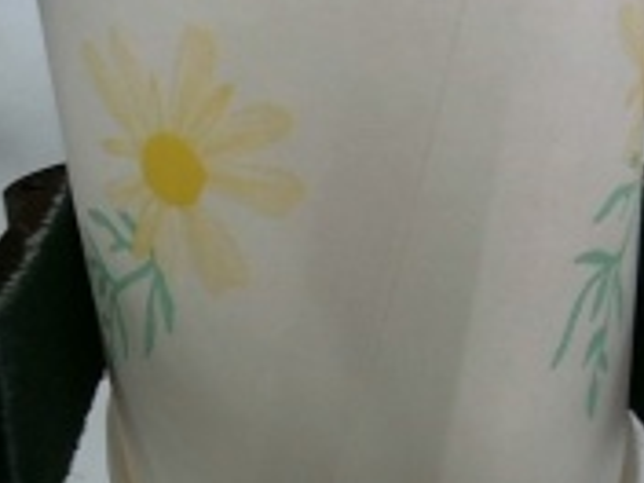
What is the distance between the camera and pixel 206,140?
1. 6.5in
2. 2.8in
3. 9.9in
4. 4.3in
2

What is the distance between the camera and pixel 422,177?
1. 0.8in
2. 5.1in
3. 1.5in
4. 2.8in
4

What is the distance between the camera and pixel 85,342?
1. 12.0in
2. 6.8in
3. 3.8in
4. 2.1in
3

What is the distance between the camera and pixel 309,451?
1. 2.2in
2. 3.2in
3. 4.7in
2

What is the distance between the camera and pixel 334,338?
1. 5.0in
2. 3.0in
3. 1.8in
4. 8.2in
2

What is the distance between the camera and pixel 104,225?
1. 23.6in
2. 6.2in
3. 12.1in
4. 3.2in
4

